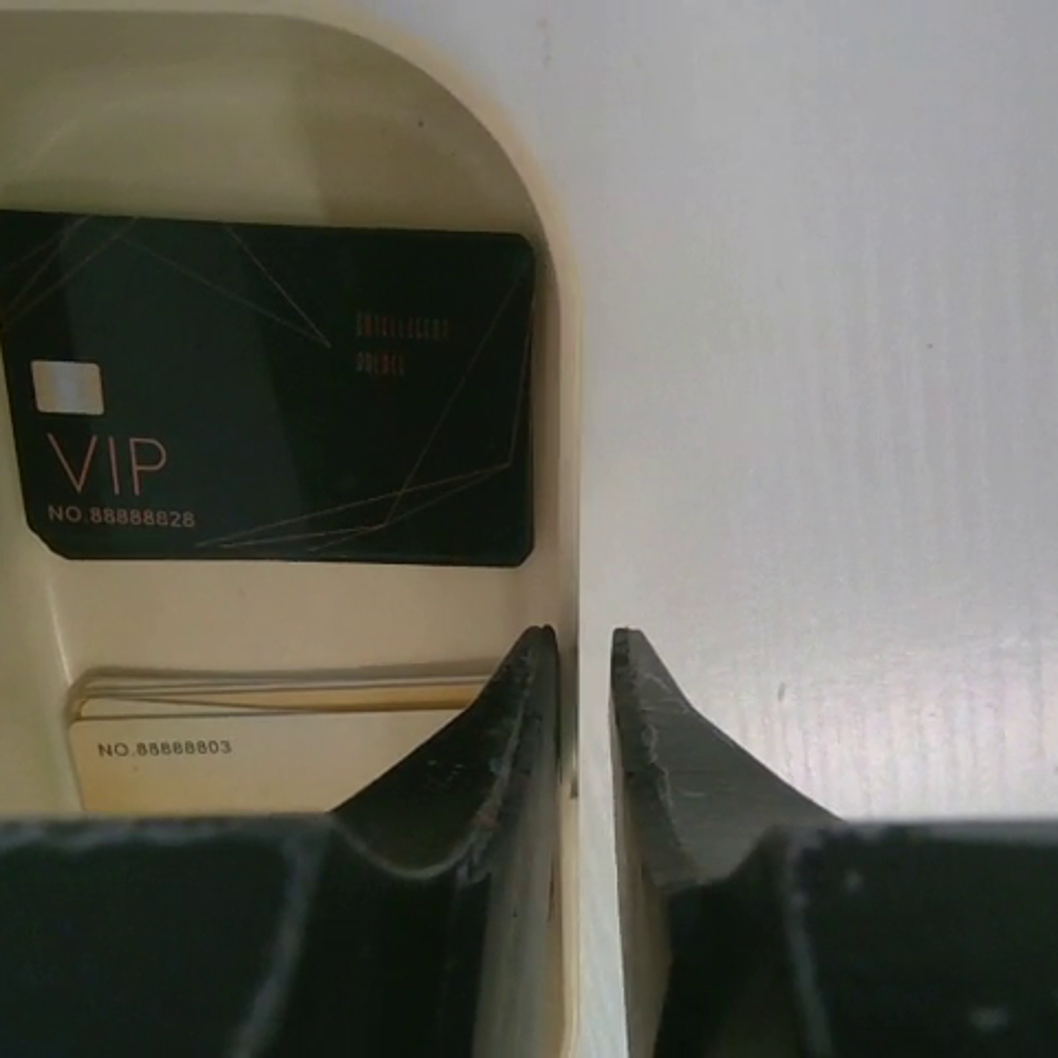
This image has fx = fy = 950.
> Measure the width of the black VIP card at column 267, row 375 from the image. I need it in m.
Somewhere near 0.058 m.
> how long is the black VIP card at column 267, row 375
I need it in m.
About 0.089 m.
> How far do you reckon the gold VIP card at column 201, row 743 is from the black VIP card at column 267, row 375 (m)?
Roughly 0.074 m.
